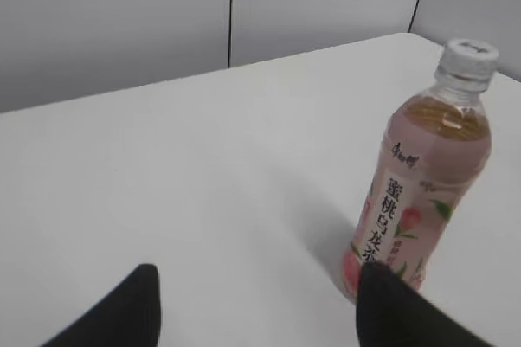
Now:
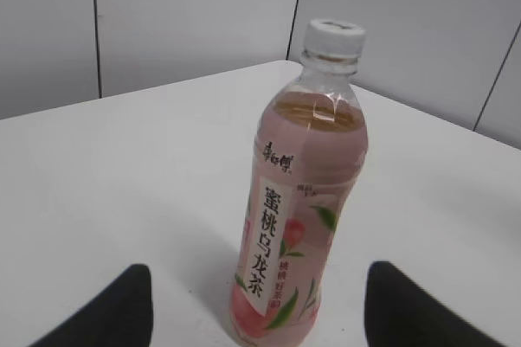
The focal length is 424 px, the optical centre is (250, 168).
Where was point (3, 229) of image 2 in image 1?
[166, 181]
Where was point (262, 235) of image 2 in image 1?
[381, 216]
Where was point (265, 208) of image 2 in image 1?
[386, 195]
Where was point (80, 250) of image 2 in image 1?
[223, 205]
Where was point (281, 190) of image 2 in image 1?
[404, 183]
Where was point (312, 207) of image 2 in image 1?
[431, 200]
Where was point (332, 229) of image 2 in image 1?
[446, 220]
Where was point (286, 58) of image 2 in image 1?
[409, 30]
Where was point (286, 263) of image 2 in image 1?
[399, 242]
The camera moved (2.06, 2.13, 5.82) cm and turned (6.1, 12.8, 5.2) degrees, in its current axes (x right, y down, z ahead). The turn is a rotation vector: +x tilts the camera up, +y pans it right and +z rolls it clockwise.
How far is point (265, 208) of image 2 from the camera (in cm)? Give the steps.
In image 1: (386, 195)
Lens distortion: small
Corrected for the turn = (386, 195) rotated by (-6.1, -12.8, -5.2) degrees = (292, 231)
Shift in x = 292 − 265 = 27 px
Pixels from centre = 292 − 250 = 42 px
Depth = (focal length × move right − pixels from centre × move ahead) ÷ shift = (424 × 2.06 − 42 × 5.82) ÷ 27 = (873.44 − 244.44) ÷ 27 = 629 ÷ 27 = 23.3 cm
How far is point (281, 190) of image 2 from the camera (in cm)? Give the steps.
In image 1: (404, 183)
Lens distortion: small
Corrected for the turn = (404, 183) rotated by (-6.1, -12.8, -5.2) degrees = (307, 217)
Shift in y = 217 − 190 = 27 px
Pixels from centre = 217 − 168 = 49 px
Depth = (focal length × move down − pixels from centre × move ahead) ÷ shift = (424 × 2.13 − 49 × 5.82) ÷ 27 = (903.12 − 285.18) ÷ 27 = 617.94 ÷ 27 = 22.9 cm
